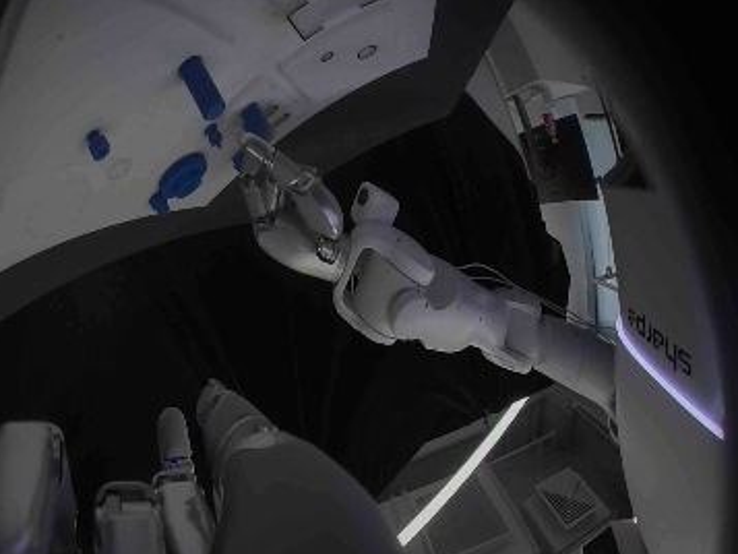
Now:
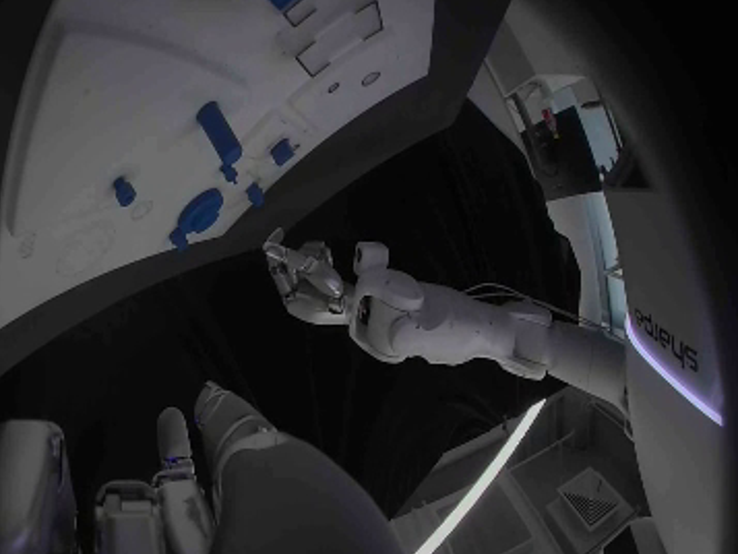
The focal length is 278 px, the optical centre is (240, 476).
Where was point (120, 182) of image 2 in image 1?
[95, 135]
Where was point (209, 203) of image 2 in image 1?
[192, 168]
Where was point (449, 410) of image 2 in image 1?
[432, 400]
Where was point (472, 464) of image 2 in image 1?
[452, 455]
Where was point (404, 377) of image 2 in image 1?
[387, 361]
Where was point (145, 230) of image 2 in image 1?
[123, 192]
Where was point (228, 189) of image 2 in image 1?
[212, 154]
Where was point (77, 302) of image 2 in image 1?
[51, 266]
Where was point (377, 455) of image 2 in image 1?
[357, 440]
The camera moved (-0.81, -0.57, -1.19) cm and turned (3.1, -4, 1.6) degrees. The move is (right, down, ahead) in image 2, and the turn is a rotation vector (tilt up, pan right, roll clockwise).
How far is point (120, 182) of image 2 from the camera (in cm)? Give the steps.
Same point in image 1: (95, 135)
Lens distortion: too large to triangulate
Estimated depth ≈ 13.7 cm
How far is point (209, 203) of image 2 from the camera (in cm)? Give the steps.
Same point in image 1: (192, 168)
Lens distortion: too large to triangulate
Estimated depth ≈ 26.3 cm
